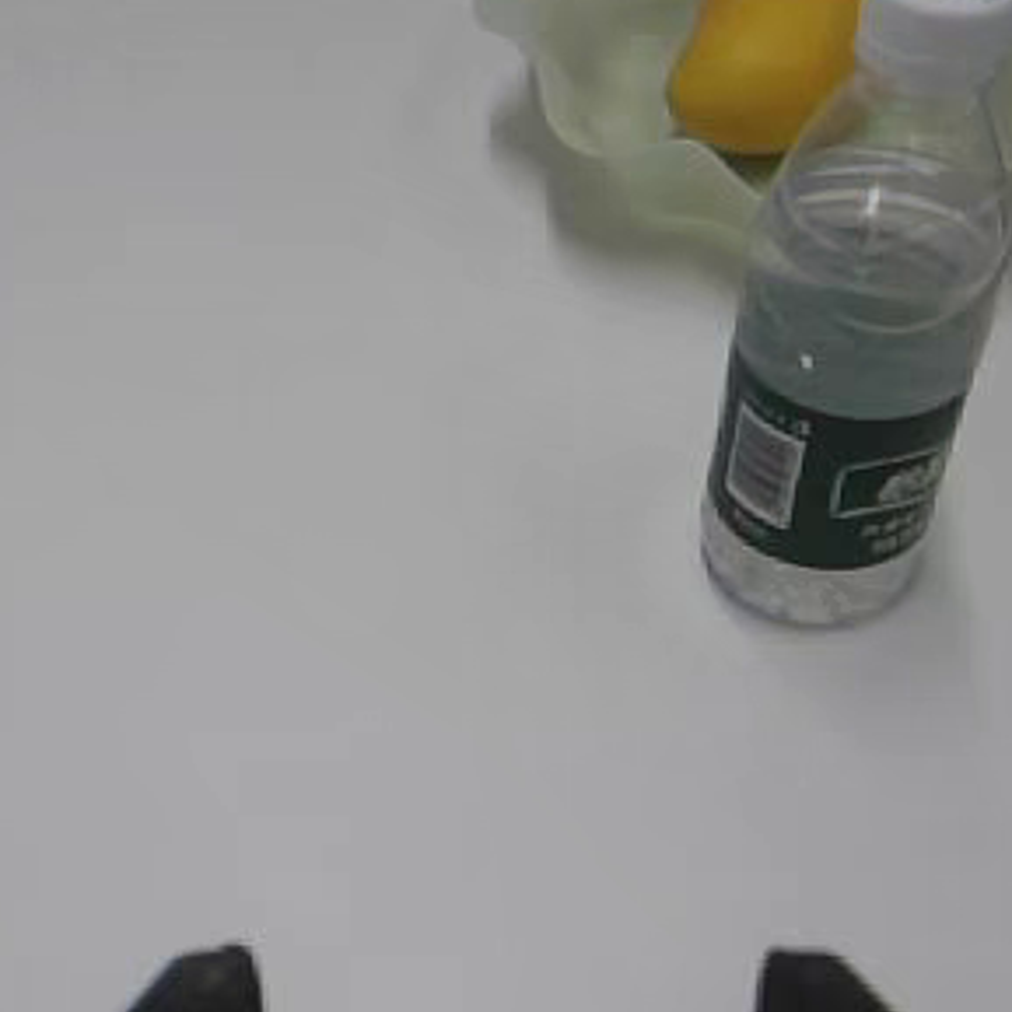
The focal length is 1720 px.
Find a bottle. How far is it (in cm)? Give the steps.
Position in the image: (877, 246)
Edges: (752, 253), (994, 310)
Apparent size = √((994 − 752)² + (310 − 253)²) = 249 px
Real size ≈ 5.6 cm
Distance from the camera = focal length × real size / apparent size = 1720 × 5.6 / 249 = 38.7 cm
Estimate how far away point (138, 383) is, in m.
0.52
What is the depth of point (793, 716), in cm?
43.8
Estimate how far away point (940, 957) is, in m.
0.39
